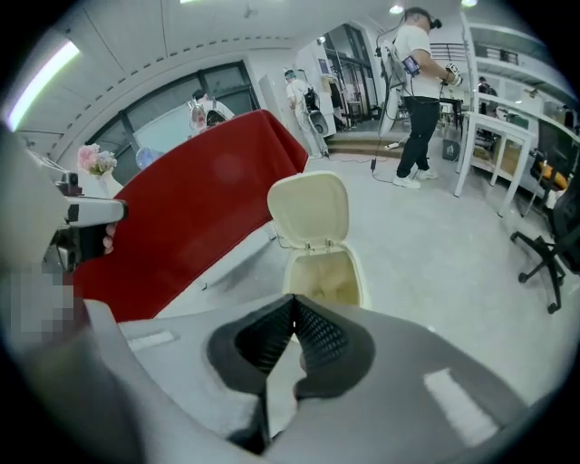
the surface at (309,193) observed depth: 285 mm
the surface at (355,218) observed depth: 1035 mm
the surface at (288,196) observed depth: 294 mm
